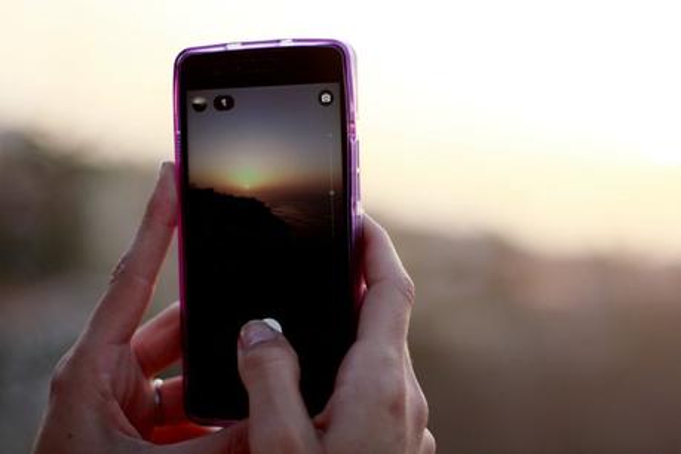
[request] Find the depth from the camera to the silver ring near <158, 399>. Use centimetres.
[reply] 50.9 cm
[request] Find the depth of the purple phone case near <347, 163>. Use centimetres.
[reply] 48.4 cm
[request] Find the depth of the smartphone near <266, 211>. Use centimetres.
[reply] 49.2 cm
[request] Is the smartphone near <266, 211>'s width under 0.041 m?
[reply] No
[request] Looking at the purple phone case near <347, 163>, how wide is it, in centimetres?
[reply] 7.1 cm
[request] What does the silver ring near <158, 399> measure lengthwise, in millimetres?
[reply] 19 mm
